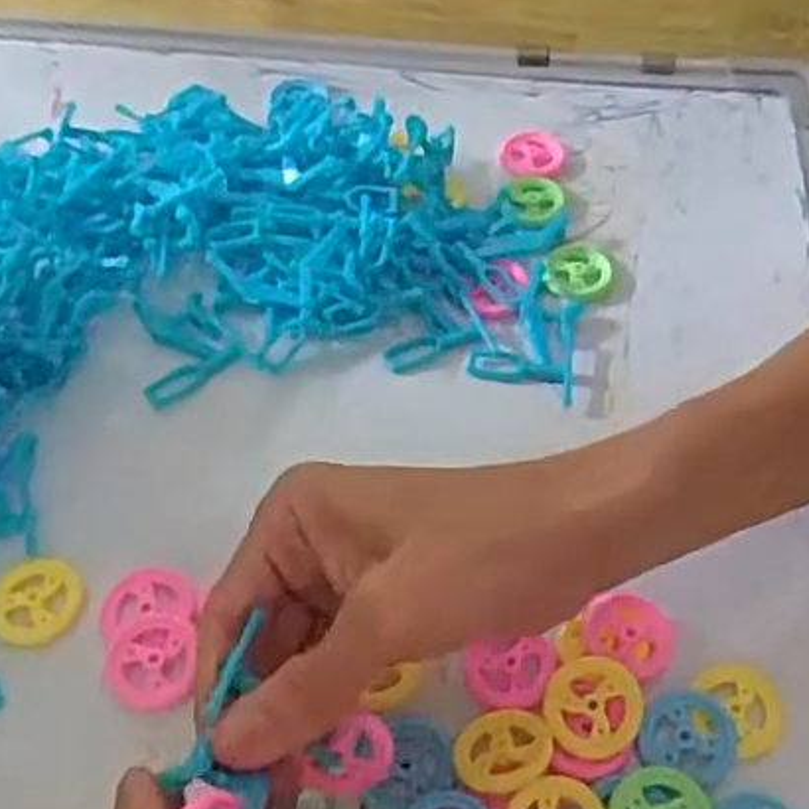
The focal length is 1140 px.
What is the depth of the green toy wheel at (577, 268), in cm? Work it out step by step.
Opposite edges: (541, 273), (615, 273)
Physical span ≈ 3.1 cm
Span in pixels = 615 − 541 = 74 px
Distance = focal length × physical span ÷ span in pixels = 1140 × 3.1 ÷ 74 = 47.8 cm
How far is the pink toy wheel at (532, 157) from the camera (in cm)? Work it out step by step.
Opposite edges: (497, 154), (568, 154)
Physical span ≈ 3.2 cm
Span in pixels = 568 − 497 = 71 px
Distance = focal length × physical span ÷ span in pixels = 1140 × 3.2 ÷ 71 = 51.4 cm
